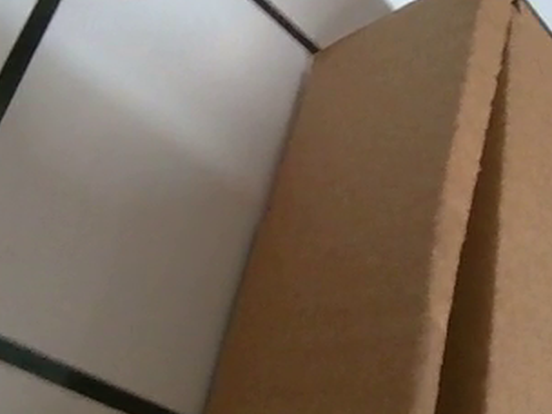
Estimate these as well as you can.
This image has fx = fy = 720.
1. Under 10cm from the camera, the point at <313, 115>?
No
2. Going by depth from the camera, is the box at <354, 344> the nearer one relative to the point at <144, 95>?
Yes
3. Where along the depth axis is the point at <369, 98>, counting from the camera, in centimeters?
15.2cm
